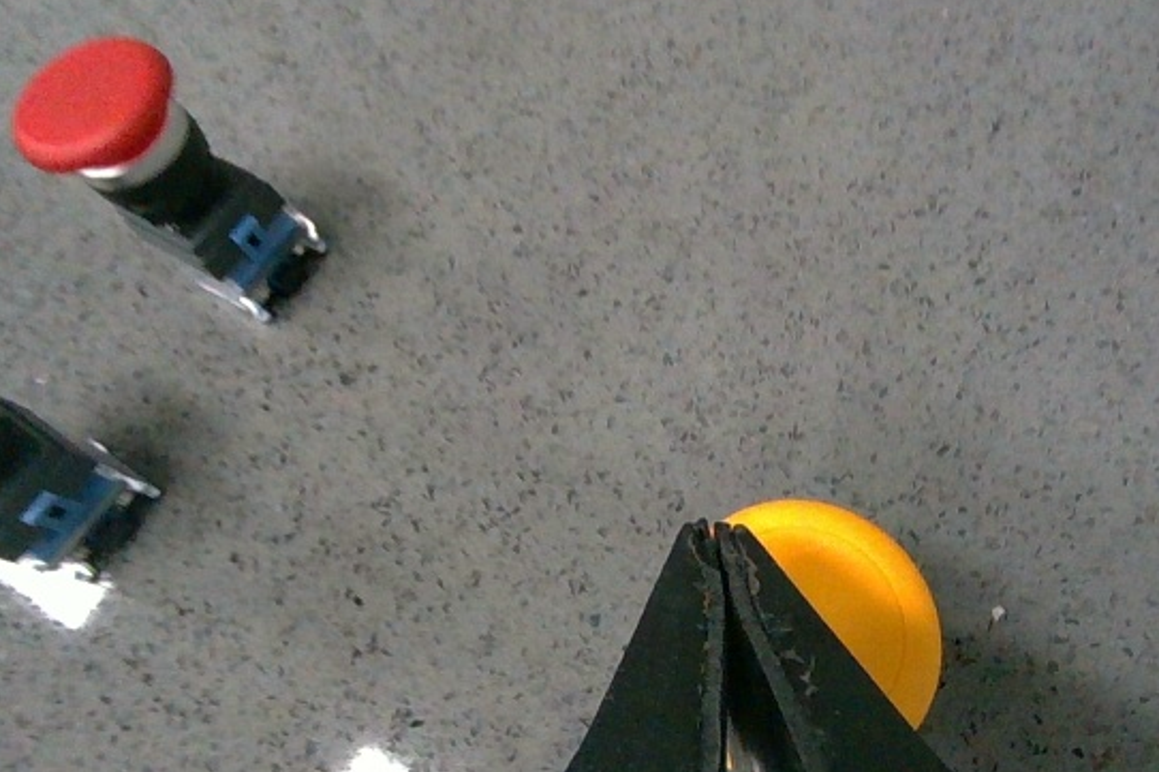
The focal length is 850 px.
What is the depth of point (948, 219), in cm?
23.4
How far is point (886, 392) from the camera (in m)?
0.215
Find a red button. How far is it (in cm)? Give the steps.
Pixel: (93, 107)
Opposite edges: (15, 112), (170, 95)
Apparent size = √((170 - 15)² + (112 - 95)²) = 156 px
Real size ≈ 3.5 cm
Distance = focal length · real size / apparent size = 850 · 3.5 / 156 = 19.1 cm
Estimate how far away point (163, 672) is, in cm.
20.9
